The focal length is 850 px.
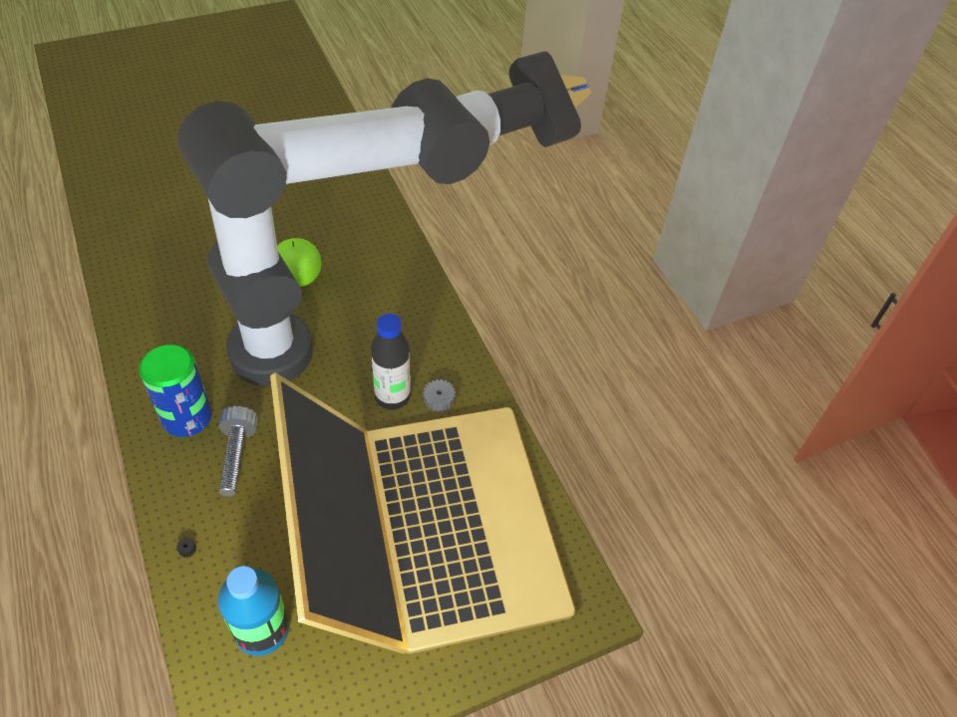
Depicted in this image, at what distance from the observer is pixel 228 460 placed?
107.8cm

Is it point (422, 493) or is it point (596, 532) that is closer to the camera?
point (422, 493)

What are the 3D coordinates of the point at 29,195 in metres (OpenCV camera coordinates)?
(-1.439, -0.522, 2.737)

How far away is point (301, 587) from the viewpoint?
0.842 meters

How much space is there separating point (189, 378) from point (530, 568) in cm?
47.8

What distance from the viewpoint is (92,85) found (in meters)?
1.584

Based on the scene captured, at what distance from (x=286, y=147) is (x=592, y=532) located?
143.3 cm

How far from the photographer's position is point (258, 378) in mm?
1171

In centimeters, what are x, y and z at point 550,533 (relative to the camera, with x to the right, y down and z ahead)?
(9.0, 21.7, 106.1)

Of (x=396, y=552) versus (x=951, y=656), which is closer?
(x=396, y=552)

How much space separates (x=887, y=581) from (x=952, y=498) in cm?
33.5

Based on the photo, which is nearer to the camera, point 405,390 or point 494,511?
point 494,511

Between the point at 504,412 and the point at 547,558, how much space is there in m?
0.217

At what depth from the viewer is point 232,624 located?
0.894m

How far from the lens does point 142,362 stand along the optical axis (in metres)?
1.052

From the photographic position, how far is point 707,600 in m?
2.017

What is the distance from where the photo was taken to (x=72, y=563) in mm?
1995
